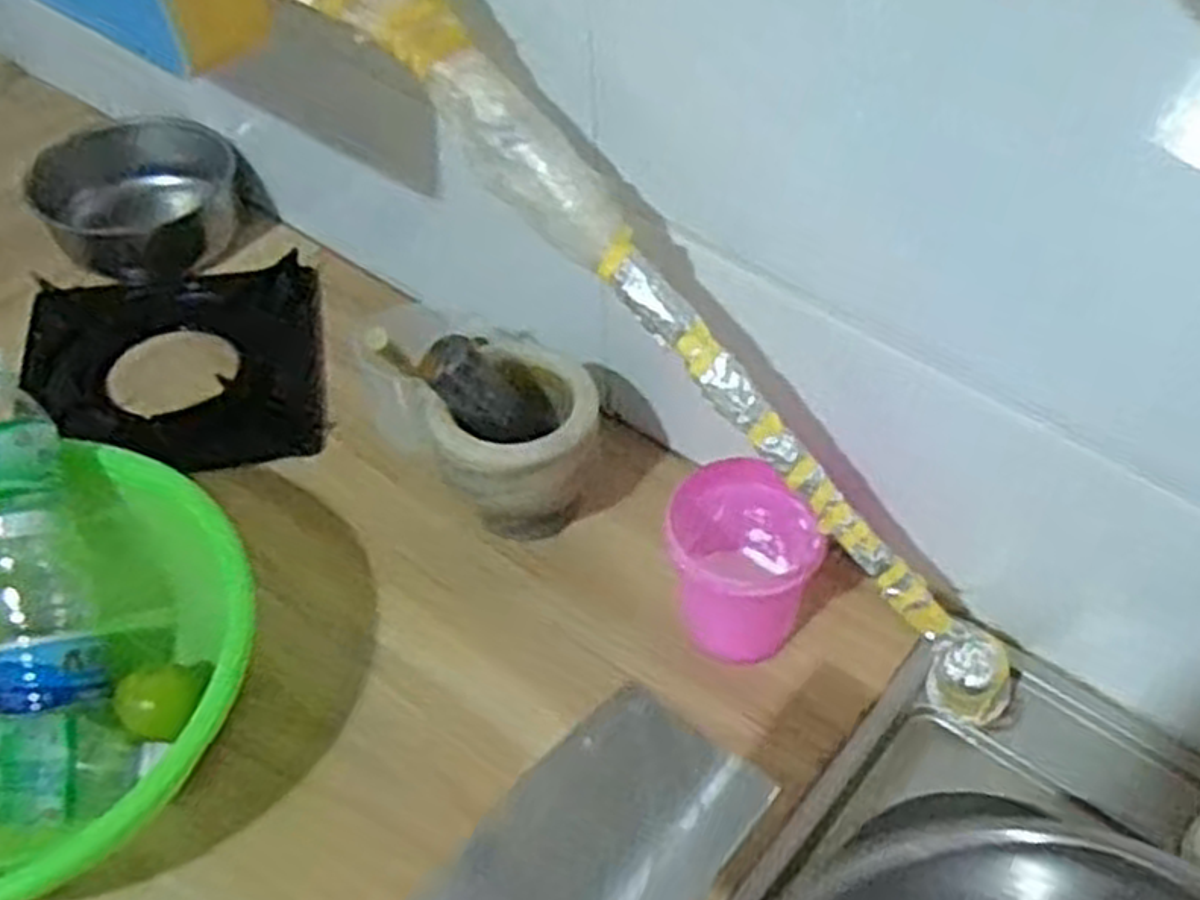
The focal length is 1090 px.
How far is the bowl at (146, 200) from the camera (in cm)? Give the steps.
Endpoints: (24, 196), (243, 196)
True span: about 18.2 cm
Apparent span = 243 - 24 = 219 px
Depth = focal length * true span / apparent span = 1090 * 18.2 / 219 = 90.6 cm
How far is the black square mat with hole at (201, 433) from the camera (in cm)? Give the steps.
Endpoints: (19, 364), (325, 362)
True span: about 22.9 cm
Apparent span = sqrt((325 - 19)^2 + (364 - 362)^2) = 306 px
Depth = focal length * true span / apparent span = 1090 * 22.9 / 306 = 81.6 cm
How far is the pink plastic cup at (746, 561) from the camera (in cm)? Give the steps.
Endpoints: (748, 457), (747, 665)
True span: about 13.2 cm
Apparent span = sqrt((748 - 747)^2 + (665 - 457)^2) = 208 px
Depth = focal length * true span / apparent span = 1090 * 13.2 / 208 = 69.2 cm
